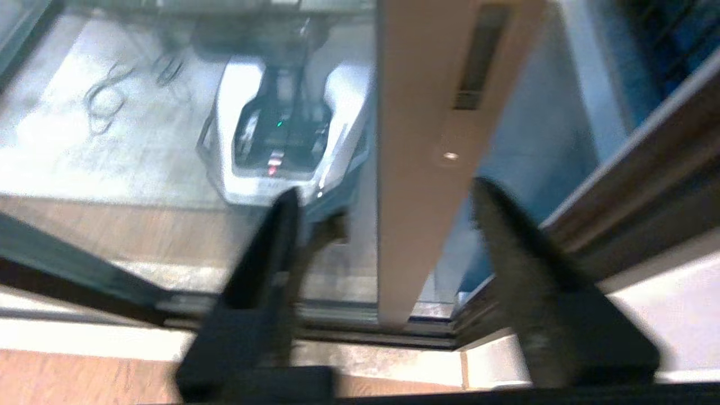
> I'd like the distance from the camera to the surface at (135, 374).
It's 47.9 inches away.
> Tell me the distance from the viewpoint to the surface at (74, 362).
It's 49.1 inches away.
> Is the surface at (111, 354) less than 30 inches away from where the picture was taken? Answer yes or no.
No
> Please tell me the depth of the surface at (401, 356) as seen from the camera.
I'd estimate 45.8 inches.
